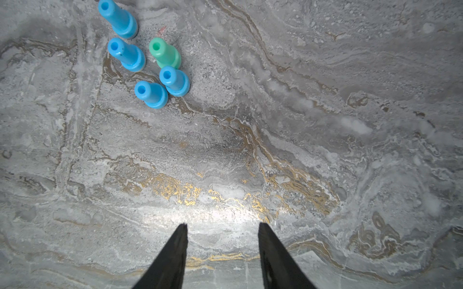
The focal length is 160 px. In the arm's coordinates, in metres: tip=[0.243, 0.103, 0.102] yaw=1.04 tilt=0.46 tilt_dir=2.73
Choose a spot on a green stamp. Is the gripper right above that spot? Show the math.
Green stamp: at (165, 53)
Where the gripper would land: (230, 187)
Error right in the picture ~ -0.064 m
Error up in the picture ~ 0.131 m
Picture right, in the arm's axes = (cos(yaw), sin(yaw)) = (cos(1.04), sin(1.04)) = (0.506, 0.862)
Picture up, in the arm's axes = (-sin(yaw), cos(yaw)) = (-0.862, 0.506)
Move = error right * picture right + error up * picture up = -0.064 * (0.506, 0.862) + 0.131 * (-0.862, 0.506) = (-0.145, 0.011) m
Goal = tip + move = (0.243, 0.103) + (-0.145, 0.011) = (0.098, 0.114) m
Distance to move = sqrt((-0.145)**2 + 0.011**2) = 0.145 m
Lined up (within 0.02 m)? 0.145 >= 0.02, so no
